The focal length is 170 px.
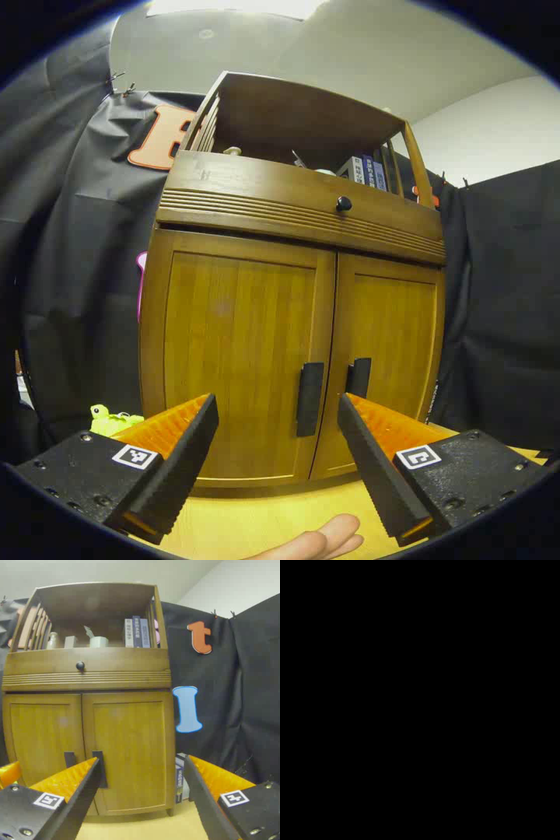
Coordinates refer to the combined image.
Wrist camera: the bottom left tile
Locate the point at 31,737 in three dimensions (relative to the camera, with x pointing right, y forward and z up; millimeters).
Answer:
(-322, 391, -129)

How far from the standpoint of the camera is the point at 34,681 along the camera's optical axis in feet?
1.30

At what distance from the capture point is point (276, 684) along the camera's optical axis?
74.2 centimetres

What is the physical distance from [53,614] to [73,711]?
687 millimetres

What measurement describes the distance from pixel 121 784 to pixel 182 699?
0.65 meters

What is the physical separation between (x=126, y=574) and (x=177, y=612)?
104.1cm

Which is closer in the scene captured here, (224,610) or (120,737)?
(120,737)

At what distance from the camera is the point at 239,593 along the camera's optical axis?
0.97 metres

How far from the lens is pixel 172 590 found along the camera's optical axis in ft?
5.41

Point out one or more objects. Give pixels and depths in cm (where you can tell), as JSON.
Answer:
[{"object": "pale yellow wooden floor", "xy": [141, 834]}, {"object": "brown wooden double-door shoe cabinet", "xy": [87, 749], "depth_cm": 43.3}]

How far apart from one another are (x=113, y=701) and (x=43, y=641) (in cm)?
59.5

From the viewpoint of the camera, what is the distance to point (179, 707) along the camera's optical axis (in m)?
0.91

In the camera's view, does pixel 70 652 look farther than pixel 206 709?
No

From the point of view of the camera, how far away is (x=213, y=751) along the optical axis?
942 millimetres

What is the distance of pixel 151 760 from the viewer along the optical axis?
47.3 cm

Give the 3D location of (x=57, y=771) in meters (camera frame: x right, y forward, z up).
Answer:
(-0.250, 0.403, -0.251)

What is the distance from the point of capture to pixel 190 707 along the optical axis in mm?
924
